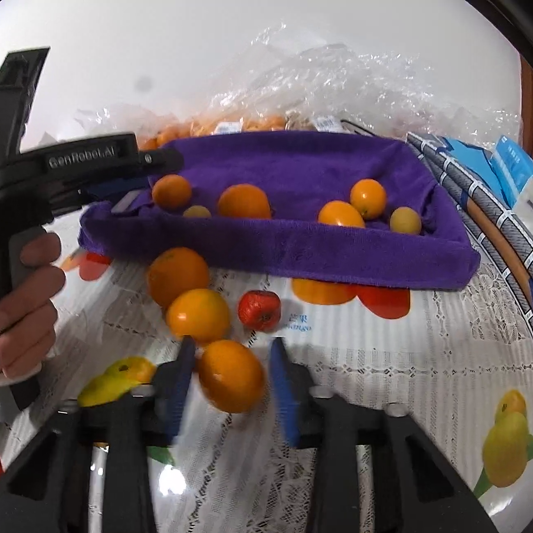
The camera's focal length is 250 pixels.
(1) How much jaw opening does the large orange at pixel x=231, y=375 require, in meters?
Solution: Approximately 0.028m
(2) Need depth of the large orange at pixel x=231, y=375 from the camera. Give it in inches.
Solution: Approximately 4.0in
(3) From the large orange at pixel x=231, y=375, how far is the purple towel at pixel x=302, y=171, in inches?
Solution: Approximately 9.5in
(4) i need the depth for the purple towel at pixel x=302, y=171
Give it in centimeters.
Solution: Approximately 26.1cm
